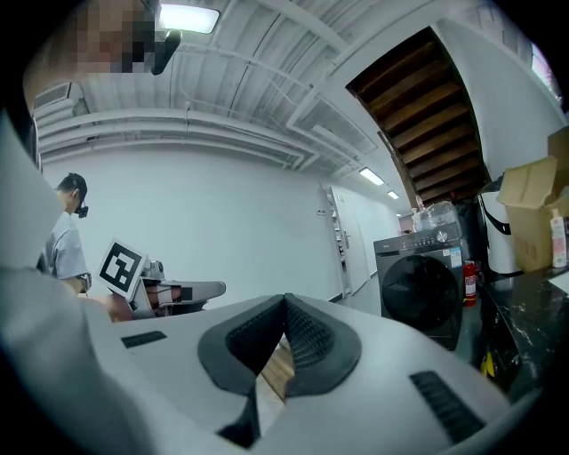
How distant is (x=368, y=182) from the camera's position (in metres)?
3.380

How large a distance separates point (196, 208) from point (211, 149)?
85.4 cm

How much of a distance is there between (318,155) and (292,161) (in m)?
0.405

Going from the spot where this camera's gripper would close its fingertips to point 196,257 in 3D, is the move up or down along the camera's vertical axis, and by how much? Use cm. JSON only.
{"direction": "down", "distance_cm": 22.6}

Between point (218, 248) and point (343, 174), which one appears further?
point (343, 174)

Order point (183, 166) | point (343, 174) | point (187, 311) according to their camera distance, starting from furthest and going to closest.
1. point (343, 174)
2. point (183, 166)
3. point (187, 311)

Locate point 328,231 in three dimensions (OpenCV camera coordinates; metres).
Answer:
(0.727, 0.051, 2.191)

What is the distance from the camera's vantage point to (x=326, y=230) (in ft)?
7.139

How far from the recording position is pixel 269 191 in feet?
5.835

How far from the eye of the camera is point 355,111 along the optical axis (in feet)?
4.033

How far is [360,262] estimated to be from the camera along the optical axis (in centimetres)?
240.4

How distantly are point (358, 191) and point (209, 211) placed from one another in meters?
3.458

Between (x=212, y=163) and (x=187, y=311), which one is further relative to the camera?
(x=212, y=163)

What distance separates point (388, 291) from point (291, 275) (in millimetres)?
1094

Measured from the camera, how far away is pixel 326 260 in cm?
200.9

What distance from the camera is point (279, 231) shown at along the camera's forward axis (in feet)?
5.595

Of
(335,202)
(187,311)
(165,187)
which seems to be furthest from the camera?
(335,202)

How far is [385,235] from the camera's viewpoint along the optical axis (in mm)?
3593

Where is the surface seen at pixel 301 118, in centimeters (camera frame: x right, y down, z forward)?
(20.0, -132.5, 134.6)

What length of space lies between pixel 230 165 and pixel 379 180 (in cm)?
325.8

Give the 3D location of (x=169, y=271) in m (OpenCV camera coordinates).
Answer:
(-1.069, 0.398, 0.981)

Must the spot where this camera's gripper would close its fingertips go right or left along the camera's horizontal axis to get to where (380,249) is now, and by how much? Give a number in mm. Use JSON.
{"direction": "right", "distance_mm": 713}

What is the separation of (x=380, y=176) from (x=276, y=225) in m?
3.287

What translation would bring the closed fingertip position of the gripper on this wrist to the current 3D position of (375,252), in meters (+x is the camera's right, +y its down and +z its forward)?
(0.696, 0.133, 0.797)

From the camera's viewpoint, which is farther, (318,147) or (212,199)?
(318,147)

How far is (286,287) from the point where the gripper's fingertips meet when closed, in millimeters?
1593

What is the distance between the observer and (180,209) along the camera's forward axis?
1157 mm
